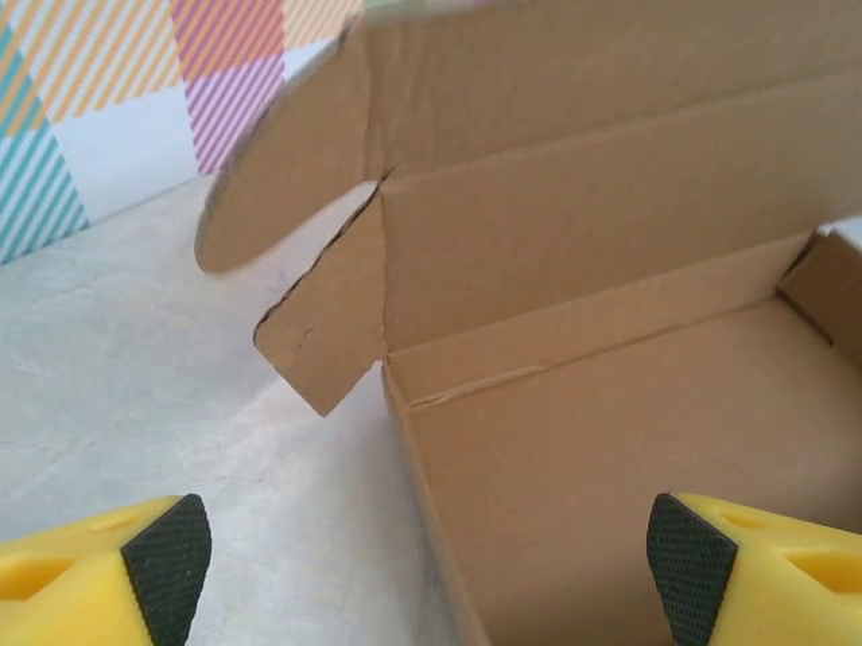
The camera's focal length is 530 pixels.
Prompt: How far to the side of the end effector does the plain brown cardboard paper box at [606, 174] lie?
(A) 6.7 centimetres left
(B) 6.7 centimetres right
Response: (B)

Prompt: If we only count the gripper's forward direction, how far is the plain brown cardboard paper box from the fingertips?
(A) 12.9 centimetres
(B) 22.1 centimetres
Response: (A)

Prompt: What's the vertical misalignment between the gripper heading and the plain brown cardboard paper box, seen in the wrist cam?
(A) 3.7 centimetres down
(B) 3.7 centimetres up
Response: (B)

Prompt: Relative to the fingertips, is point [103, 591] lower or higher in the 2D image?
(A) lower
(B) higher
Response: (A)

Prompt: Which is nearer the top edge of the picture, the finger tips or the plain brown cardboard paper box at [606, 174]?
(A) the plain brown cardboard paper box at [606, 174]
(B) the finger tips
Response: (A)

